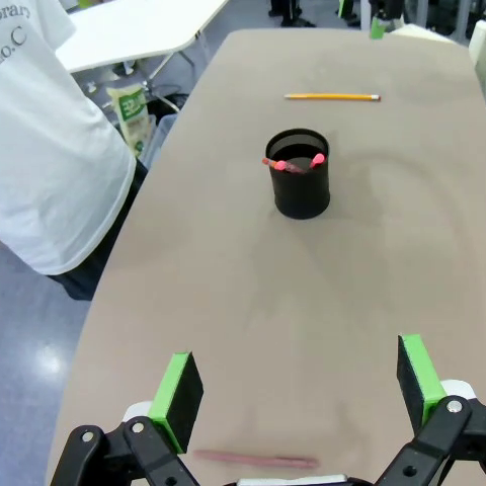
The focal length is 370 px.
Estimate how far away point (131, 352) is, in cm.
44.9
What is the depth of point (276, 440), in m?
0.383
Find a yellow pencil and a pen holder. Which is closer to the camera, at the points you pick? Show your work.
Yellow pencil: at (294, 95), depth ≈ 66.1 cm
Pen holder: at (303, 196), depth ≈ 47.7 cm
Compare the depths: 47.7 < 66.1
Answer: pen holder
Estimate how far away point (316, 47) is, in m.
0.754
